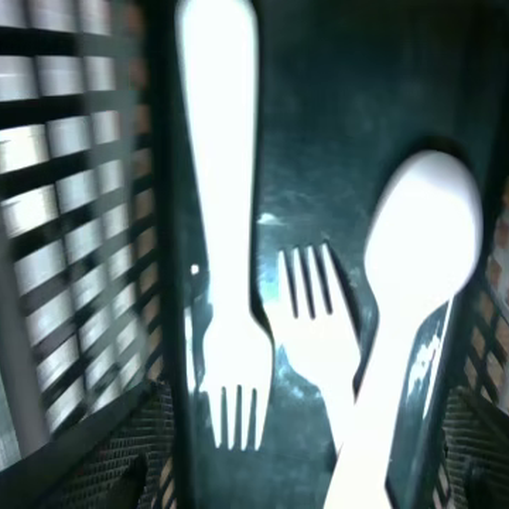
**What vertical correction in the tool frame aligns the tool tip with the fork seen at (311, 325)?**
The up/down move of the end effector in its own frame that lines it up with the fork seen at (311, 325) is 0.9 inches down.

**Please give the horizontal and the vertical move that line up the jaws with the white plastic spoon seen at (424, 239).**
1.4 inches right and 0.6 inches up in the tool frame.

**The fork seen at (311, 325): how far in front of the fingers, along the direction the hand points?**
The fork seen at (311, 325) is 2.8 inches ahead.

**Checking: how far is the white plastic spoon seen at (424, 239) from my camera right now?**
5.6 inches from the camera.

